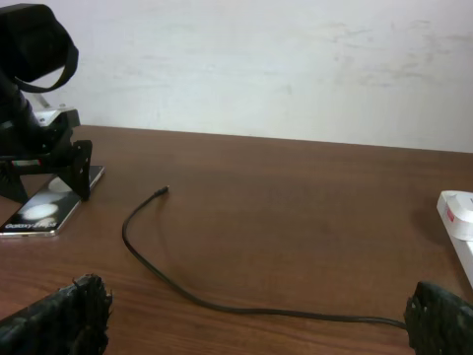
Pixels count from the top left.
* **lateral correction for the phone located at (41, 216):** 28 cm left
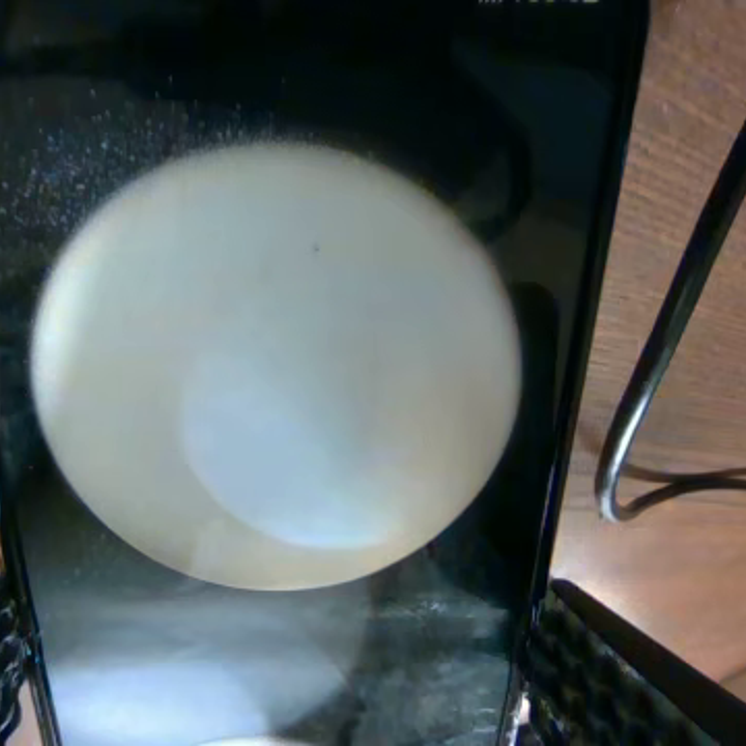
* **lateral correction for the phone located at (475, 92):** 2 cm right
